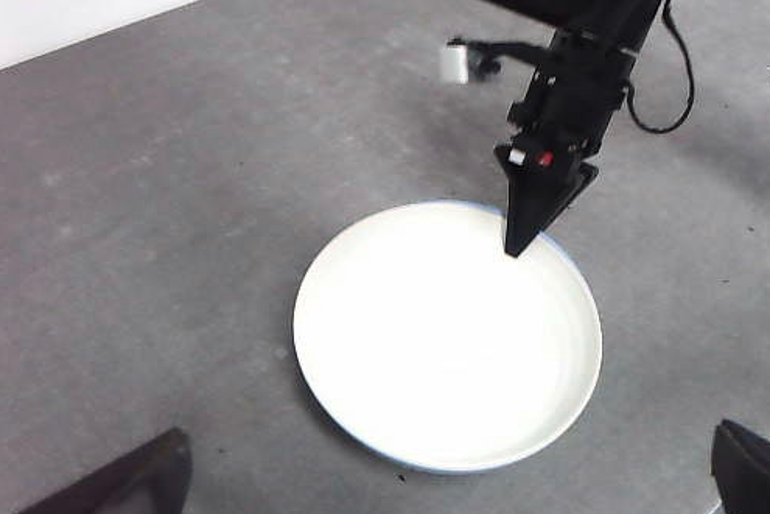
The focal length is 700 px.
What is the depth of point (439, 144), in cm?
69.6
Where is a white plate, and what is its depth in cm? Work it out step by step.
Pixel: (451, 352)
Edge pixels: (312, 266), (581, 405)
Apparent span = √((581 - 312)² + (405 - 266)²) = 303 px
True span ≈ 21.7 cm
Depth = focal length · true span / apparent span = 700 · 21.7 / 303 = 50.1 cm
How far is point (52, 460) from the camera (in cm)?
46.8
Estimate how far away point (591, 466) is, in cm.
48.0
